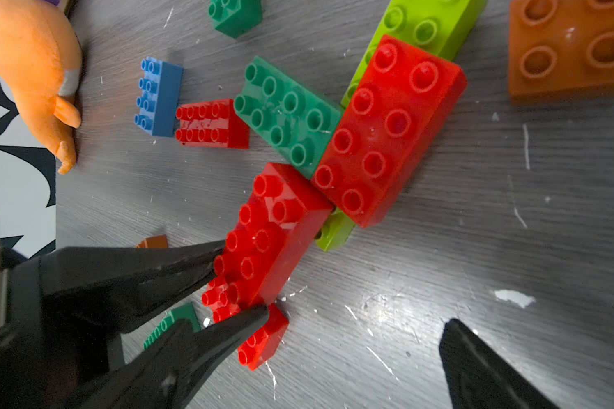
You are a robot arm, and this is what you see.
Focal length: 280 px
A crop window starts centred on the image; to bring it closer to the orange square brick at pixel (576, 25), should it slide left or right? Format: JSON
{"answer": "right"}
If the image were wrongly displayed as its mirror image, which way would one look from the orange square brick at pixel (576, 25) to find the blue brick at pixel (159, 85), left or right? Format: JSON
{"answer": "right"}
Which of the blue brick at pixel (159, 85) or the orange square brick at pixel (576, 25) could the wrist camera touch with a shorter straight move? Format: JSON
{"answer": "the orange square brick"}
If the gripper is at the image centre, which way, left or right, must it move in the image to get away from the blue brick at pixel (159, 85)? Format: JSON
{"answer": "right"}
